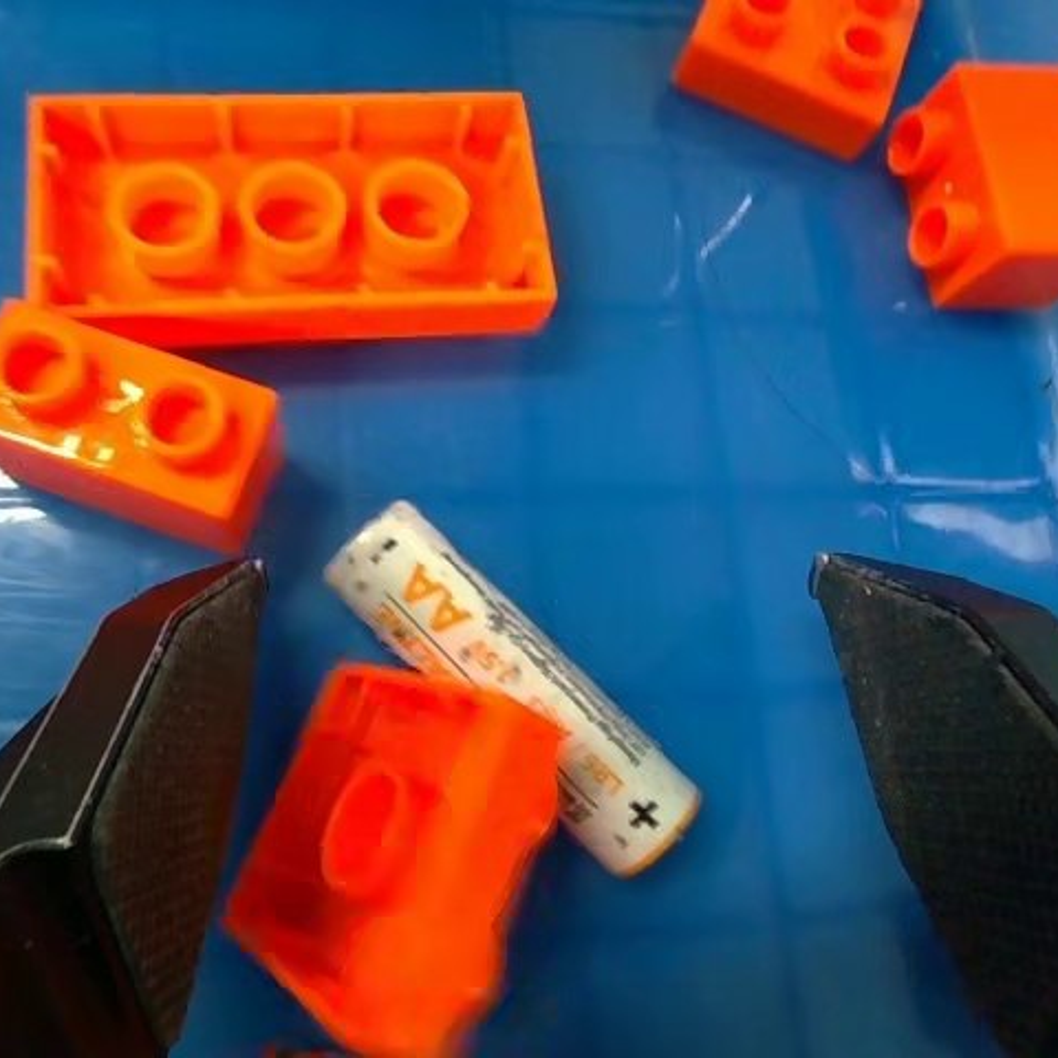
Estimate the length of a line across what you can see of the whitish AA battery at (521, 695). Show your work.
Real size ≈ 5.1 cm
Opposite edges: (360, 532), (670, 845)
Size in the image = √((670 − 360)² + (845 − 532)²) = 441 px
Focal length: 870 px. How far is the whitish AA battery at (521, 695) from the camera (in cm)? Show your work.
Distance = focal length × real size / size in the image = 870 × 5.1 / 441 = 10.1 cm
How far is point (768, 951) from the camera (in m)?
0.105
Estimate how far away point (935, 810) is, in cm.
7.8
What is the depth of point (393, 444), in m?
0.119
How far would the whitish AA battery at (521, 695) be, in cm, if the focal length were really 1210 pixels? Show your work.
Distance = focal length × real size / size in the image = 1210 × 5.1 / 441 = 14.0 cm
